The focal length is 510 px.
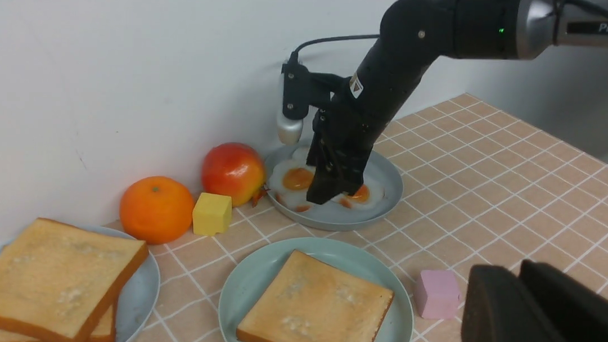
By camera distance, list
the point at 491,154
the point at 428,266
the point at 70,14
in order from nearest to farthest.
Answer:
the point at 70,14 < the point at 428,266 < the point at 491,154

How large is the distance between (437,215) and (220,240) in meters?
0.290

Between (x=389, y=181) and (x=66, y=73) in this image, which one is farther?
(x=389, y=181)

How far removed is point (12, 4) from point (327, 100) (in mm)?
287

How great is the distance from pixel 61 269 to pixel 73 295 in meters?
0.036

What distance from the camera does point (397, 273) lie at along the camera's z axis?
583 mm

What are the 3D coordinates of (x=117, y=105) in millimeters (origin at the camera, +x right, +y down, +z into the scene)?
(-192, -67, 530)

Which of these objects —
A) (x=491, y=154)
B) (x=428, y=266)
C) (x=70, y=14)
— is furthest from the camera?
(x=491, y=154)

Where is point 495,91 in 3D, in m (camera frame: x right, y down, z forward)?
(0.374, -0.156, 0.989)

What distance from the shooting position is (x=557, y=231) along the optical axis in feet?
2.199

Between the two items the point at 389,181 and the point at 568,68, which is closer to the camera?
the point at 389,181

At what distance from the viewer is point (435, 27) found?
419mm

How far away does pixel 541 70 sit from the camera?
1.035 meters

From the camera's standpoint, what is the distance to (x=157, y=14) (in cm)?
50.5

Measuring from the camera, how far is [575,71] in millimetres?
1102

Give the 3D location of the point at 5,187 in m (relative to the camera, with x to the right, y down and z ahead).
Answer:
(-0.289, 0.016, 0.503)

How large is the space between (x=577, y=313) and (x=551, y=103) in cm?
116.2

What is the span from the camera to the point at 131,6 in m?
0.485

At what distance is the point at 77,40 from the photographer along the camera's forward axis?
1.550 ft

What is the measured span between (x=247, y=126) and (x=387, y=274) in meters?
0.257

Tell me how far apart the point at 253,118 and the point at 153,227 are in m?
0.189

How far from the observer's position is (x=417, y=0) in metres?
0.421

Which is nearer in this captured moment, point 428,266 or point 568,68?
point 428,266
